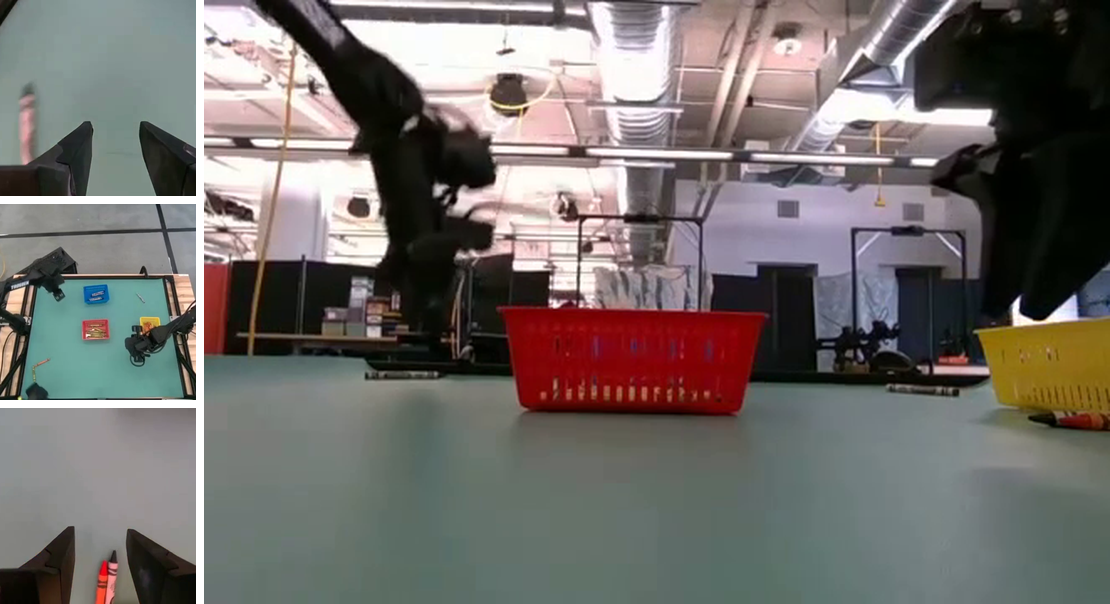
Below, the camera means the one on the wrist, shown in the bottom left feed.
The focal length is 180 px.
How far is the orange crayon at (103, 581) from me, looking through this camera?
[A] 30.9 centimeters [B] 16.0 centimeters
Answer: [B] 16.0 centimeters
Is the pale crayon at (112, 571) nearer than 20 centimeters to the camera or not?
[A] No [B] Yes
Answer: [B] Yes
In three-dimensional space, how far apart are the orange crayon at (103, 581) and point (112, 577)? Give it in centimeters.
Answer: 0.9 centimeters
